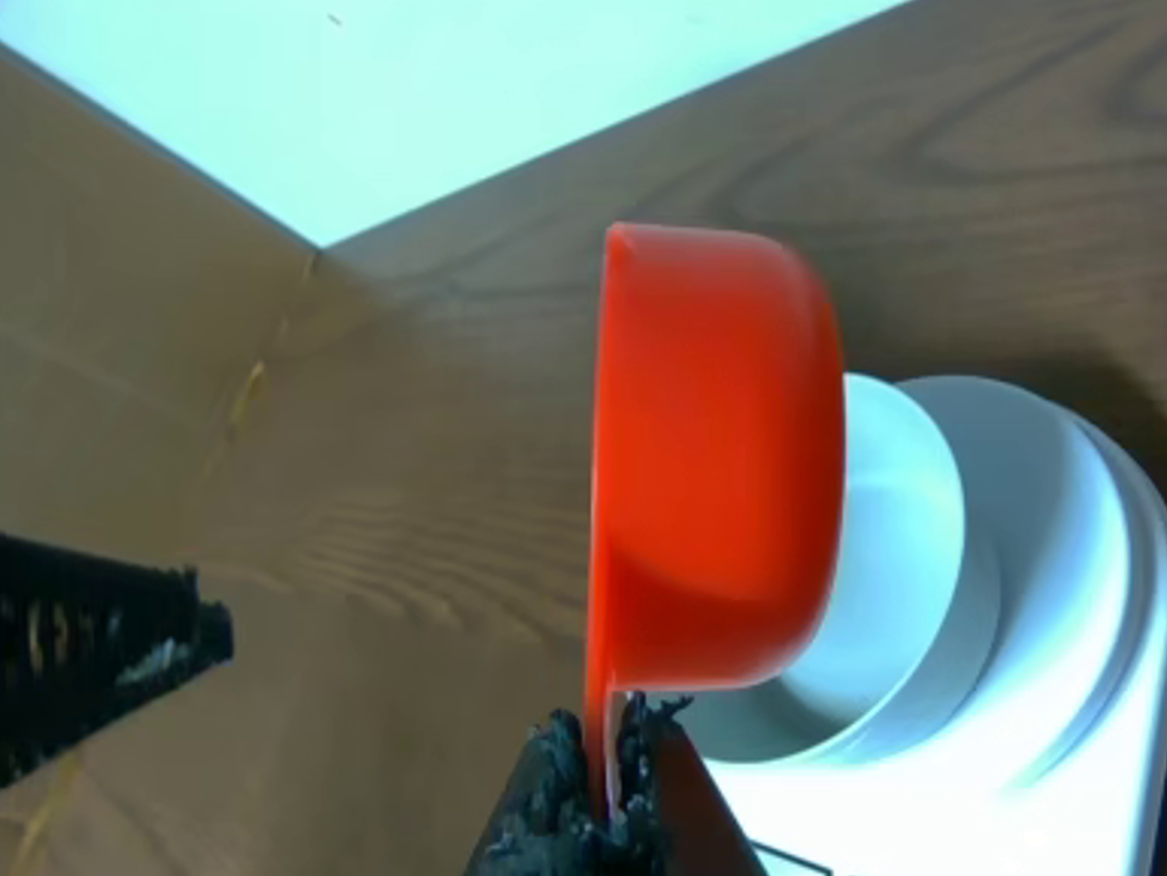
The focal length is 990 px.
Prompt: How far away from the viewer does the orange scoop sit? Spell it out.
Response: ninety-four millimetres

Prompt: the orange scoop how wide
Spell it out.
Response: twenty-four millimetres

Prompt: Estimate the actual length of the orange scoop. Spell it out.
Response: forty-seven millimetres

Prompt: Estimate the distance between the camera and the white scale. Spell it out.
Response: two hundred sixty-five millimetres

